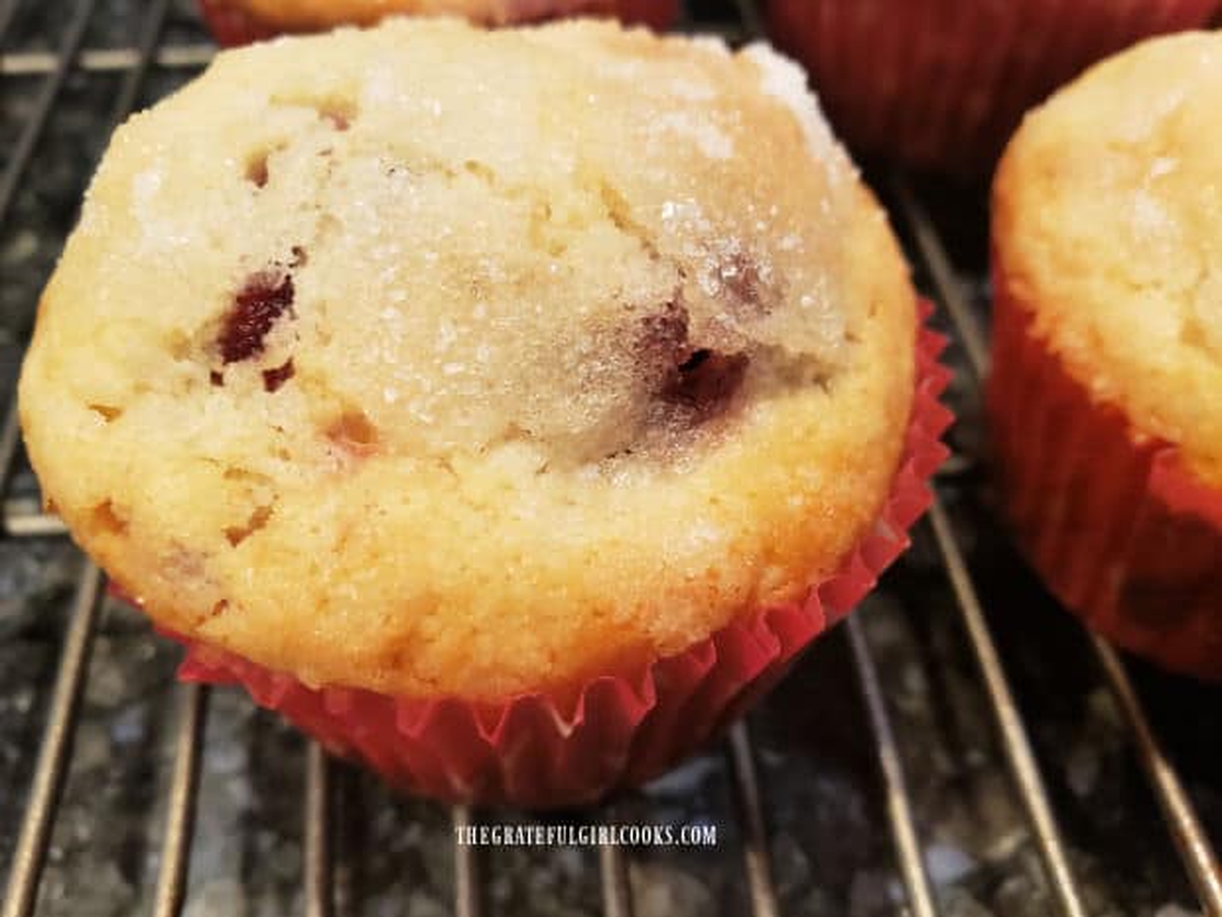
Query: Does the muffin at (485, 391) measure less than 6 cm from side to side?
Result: no
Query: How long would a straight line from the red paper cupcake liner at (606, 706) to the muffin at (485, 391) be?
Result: roughly 2.6 cm
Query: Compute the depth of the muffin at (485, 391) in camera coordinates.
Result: roughly 14.9 cm
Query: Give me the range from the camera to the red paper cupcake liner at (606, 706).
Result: roughly 15.1 cm
